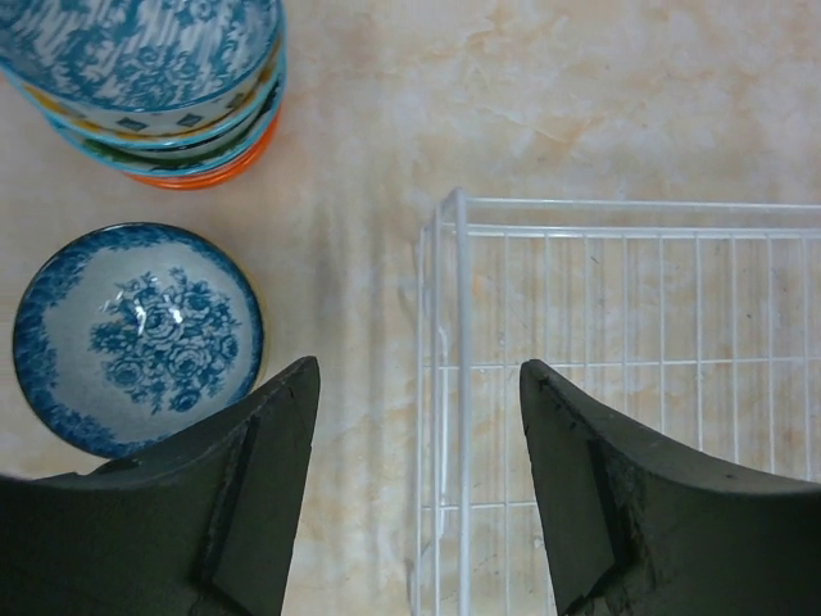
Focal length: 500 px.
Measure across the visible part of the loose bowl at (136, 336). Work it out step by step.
Real span ≈ 11.8 cm
Edges: (21, 389), (244, 277)
Apparent span = √((244 − 21)² + (389 − 277)²) = 250 px
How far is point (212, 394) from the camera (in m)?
0.28
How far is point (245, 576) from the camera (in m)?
0.09
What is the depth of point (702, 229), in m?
0.38
